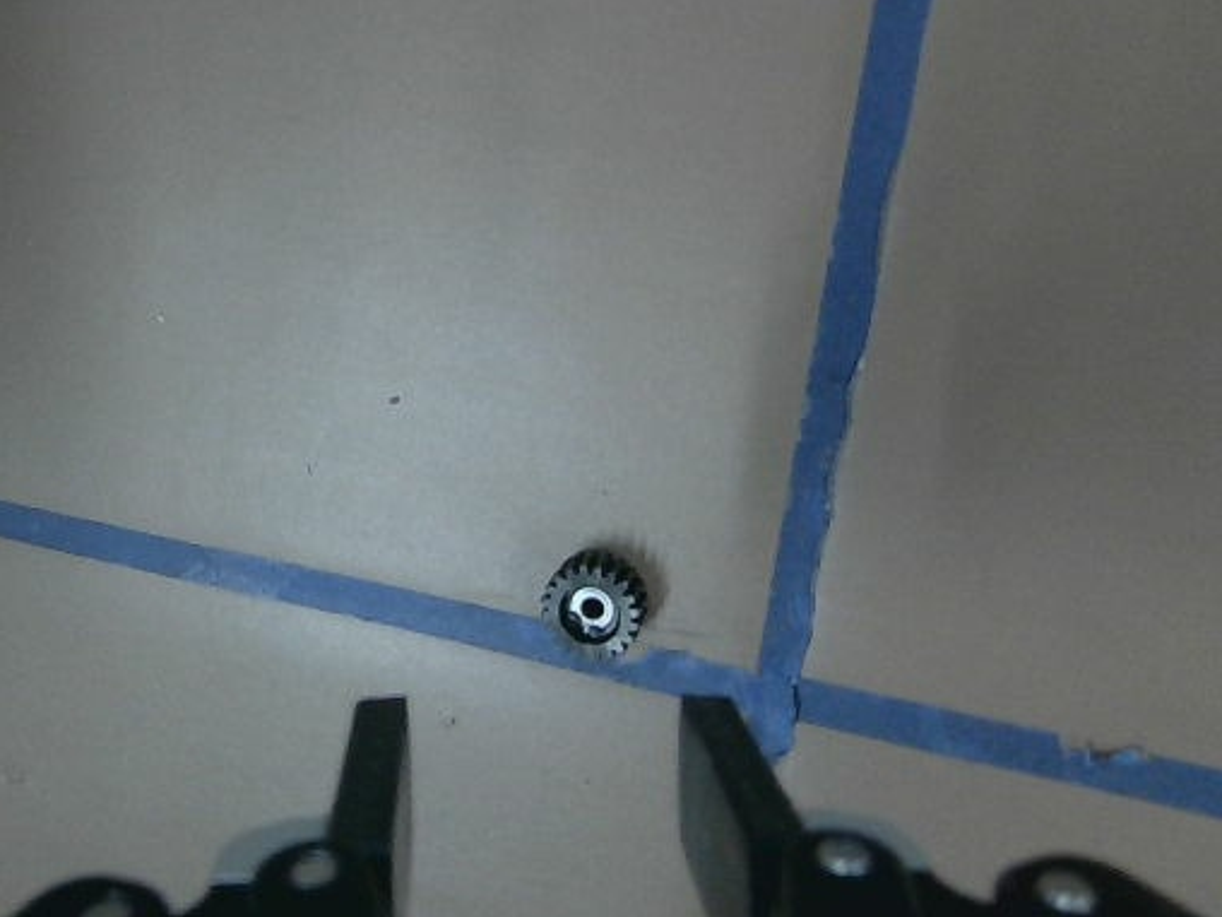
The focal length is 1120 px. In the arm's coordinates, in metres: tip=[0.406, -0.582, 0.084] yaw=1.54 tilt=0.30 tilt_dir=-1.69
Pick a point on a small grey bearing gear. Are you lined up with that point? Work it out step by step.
Small grey bearing gear: pixel (595, 595)
Spot straight below the gripper: (630, 600)
Error right in the picture ~ -0.007 m
Error up in the picture ~ 0.002 m
Picture right, in the arm's axes = (cos(yaw), sin(yaw)) = (cos(1.54), sin(1.54)) = (0.031, 1.000)
Picture up, in the arm's axes = (-sin(yaw), cos(yaw)) = (-1.000, 0.031)
Move = error right * picture right + error up * picture up = -0.007 * (0.031, 1.000) + 0.002 * (-1.000, 0.031) = (-0.002, -0.007) m
Target = tip + move = (0.406, -0.582) + (-0.002, -0.007) = (0.404, -0.589) m
Distance to move = sqrt((-0.002)**2 + (-0.007)**2) = 0.007 m
Lined up (within 0.02 m)? 0.007 < 0.02, so yes
